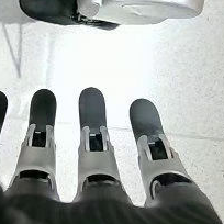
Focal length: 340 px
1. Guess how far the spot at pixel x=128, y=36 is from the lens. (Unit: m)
0.618 m.
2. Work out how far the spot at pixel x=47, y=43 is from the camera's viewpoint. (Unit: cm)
59.3 cm.
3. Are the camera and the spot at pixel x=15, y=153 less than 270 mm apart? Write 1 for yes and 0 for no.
0
